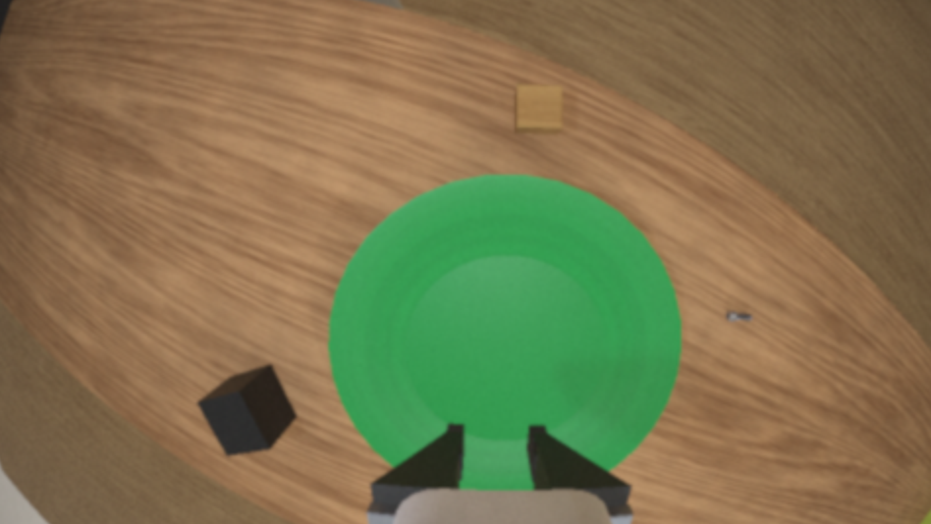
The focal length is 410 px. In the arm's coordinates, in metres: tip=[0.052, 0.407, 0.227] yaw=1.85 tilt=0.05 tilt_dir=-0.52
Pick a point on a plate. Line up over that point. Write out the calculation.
Plate: at (505, 326)
Going straight down, the gripper lands at: (497, 340)
Error right in the picture ≈ 0.006 m
Error up in the picture ≈ 0.011 m
Picture right, in the arm's axes = (cos(yaw), sin(yaw)) = (cos(1.85), sin(1.85)) = (-0.276, 0.961)
Picture up, in the arm's axes = (-sin(yaw), cos(yaw)) = (-0.961, -0.276)
Move = error right · picture right + error up · picture up = 0.006 · (-0.276, 0.961) + 0.011 · (-0.961, -0.276) = (-0.012, 0.003) m
Target = tip + move = (0.052, 0.407) + (-0.012, 0.003) = (0.040, 0.410) m
Length of the move = √((-0.012)² + 0.003²) = 0.012 m
Lined up before moving (within 0.02 m)? 0.012 < 0.02, so yes
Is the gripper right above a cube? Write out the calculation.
Cube: at (539, 108)
Going straight down, the gripper lands at: (497, 340)
Error right in the picture ≈ 0.022 m
Error up in the picture ≈ 0.163 m
Picture right, in the arm's axes = (cos(yaw), sin(yaw)) = (cos(1.85), sin(1.85)) = (-0.276, 0.961)
Picture up, in the arm's axes = (-sin(yaw), cos(yaw)) = (-0.961, -0.276)
Move = error right · picture right + error up · picture up = 0.022 · (-0.276, 0.961) + 0.163 · (-0.961, -0.276) = (-0.163, -0.024) m
Target = tip + move = (0.052, 0.407) + (-0.163, -0.024) = (-0.111, 0.383) m
Length of the move = √((-0.163)² + (-0.024)²) = 0.165 m
Lined up (within 0.02 m)? 0.165 ≥ 0.02, so no
